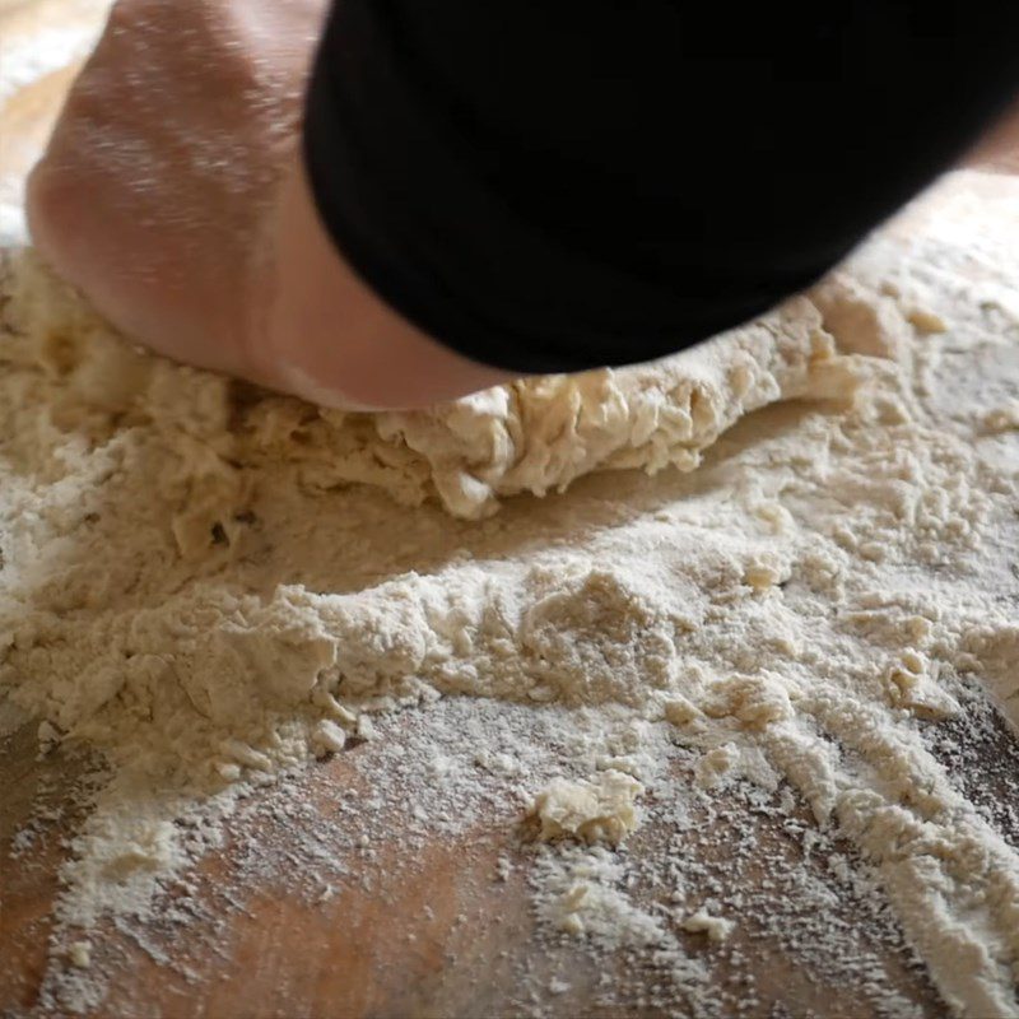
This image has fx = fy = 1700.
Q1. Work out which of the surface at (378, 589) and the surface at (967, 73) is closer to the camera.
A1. the surface at (967, 73)

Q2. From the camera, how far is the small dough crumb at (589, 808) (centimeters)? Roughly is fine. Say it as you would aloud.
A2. thirty-seven centimetres

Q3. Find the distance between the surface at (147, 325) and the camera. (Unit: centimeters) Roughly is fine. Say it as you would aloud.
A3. forty-two centimetres

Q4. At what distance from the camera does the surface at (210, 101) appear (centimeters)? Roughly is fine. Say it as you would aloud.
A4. forty-three centimetres

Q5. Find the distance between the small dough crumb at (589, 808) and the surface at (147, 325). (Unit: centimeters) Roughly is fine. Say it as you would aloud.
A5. sixteen centimetres

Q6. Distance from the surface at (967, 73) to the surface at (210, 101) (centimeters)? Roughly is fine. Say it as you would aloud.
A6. twenty-three centimetres

